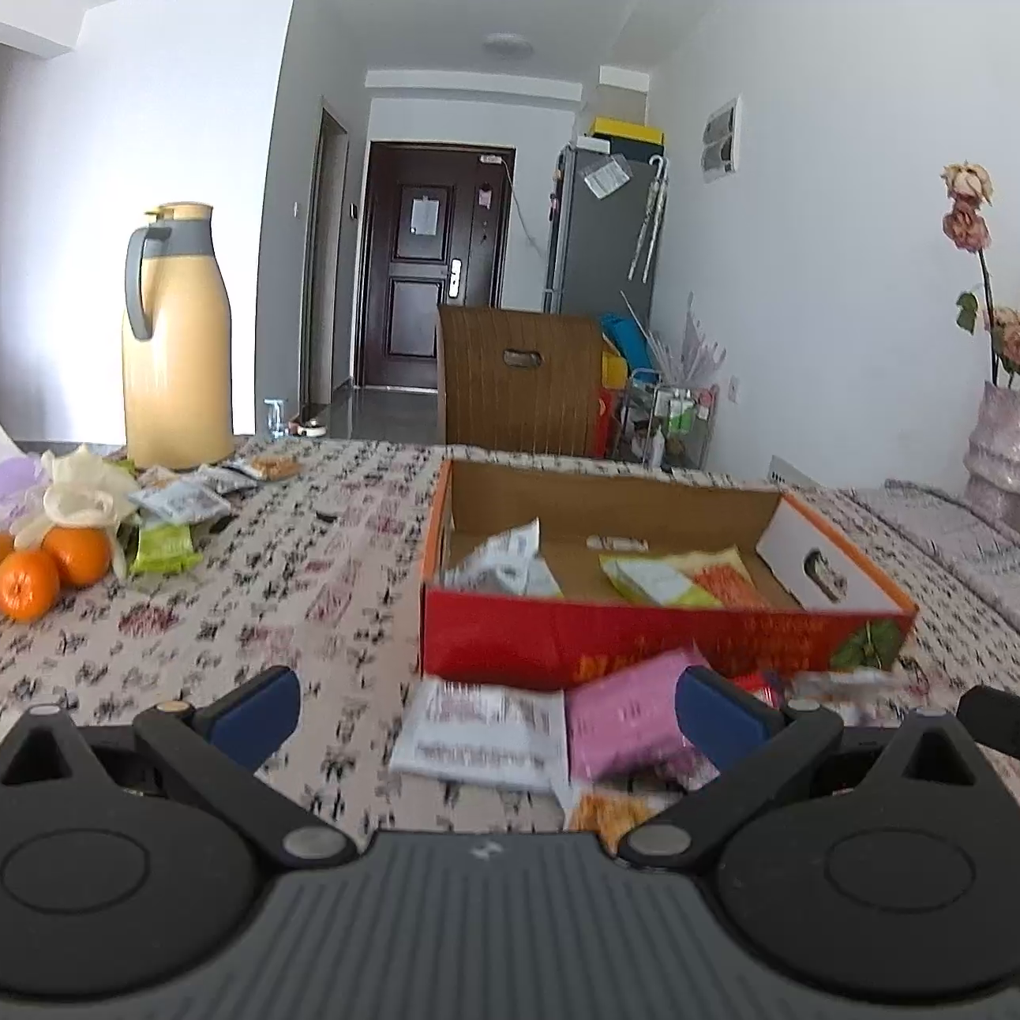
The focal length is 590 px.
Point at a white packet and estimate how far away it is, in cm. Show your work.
Position in the image: (491, 736)
Edges: (403, 725), (566, 744)
Apparent size = sqrt((566 - 403)^2 + (744 - 725)^2) = 164 px
True size: about 8.2 cm
Depth = focal length * true size / apparent size = 590 * 8.2 / 164 = 29.5 cm
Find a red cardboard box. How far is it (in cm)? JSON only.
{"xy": [833, 614], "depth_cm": 30.8}
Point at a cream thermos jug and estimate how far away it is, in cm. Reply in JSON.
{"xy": [175, 336], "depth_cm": 55.4}
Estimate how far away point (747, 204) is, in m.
1.767
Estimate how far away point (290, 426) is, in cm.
294.2
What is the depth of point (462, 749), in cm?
27.1
